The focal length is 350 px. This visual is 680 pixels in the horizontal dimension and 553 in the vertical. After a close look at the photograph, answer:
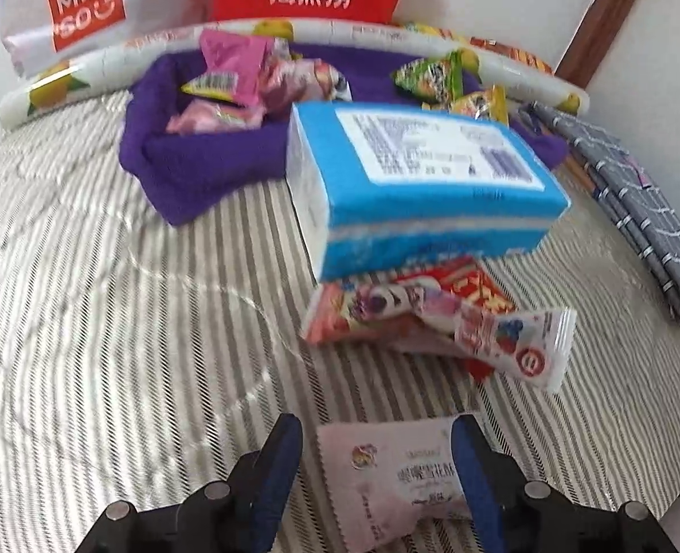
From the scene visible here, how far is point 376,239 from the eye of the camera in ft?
0.543

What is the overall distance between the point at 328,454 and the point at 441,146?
0.161 metres

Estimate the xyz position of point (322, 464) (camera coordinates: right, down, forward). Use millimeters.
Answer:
(-8, 75, 127)

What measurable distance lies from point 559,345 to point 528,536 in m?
0.099

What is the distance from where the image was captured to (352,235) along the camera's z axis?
15.8 cm

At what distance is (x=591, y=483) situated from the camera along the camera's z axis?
13.1 centimetres

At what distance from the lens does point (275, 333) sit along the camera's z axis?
15.9 centimetres

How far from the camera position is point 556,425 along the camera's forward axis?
15.0 cm

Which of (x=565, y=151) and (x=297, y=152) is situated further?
(x=565, y=151)

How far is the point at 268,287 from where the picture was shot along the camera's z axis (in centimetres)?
17.4

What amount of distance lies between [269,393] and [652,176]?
2.480ft

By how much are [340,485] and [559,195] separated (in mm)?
200

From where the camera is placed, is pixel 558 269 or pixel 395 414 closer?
pixel 395 414

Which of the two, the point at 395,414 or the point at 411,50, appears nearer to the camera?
the point at 395,414

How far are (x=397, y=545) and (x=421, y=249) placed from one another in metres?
0.144

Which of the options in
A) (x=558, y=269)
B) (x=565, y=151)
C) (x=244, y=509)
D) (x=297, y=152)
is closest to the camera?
(x=244, y=509)

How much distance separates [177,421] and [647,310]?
361 mm

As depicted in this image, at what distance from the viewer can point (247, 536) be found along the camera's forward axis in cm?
5.8

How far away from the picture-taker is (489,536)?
0.194 feet

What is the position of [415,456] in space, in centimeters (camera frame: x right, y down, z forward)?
(3.1, 7.6, 13.2)

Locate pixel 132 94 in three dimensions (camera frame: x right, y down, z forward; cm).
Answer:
(-22.3, -20.3, 29.2)

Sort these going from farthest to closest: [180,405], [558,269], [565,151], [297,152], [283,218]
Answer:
[565,151] → [558,269] → [283,218] → [297,152] → [180,405]

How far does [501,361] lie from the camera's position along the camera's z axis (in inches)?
5.41
